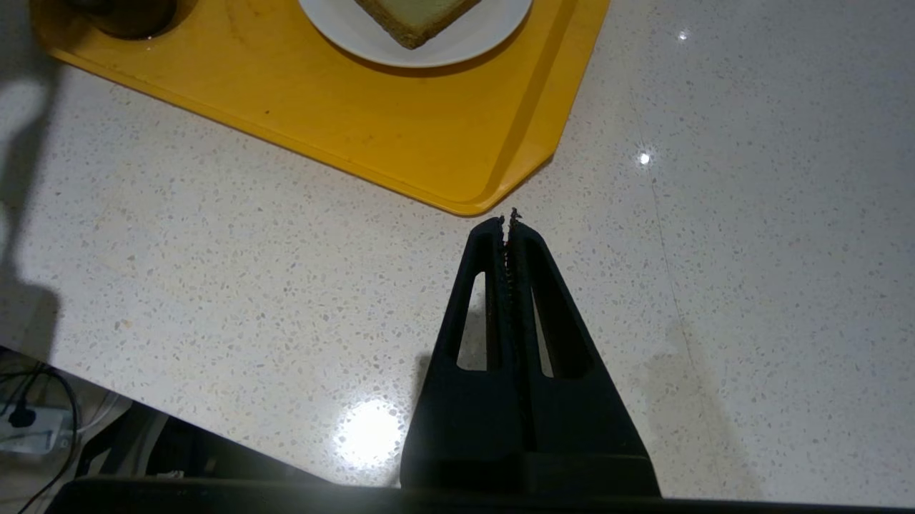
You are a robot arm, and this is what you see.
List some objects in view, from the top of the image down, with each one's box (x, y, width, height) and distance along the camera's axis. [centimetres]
yellow tray: [31, 0, 578, 215]; 34.6 cm
white plate: [299, 0, 233, 68]; 35.6 cm

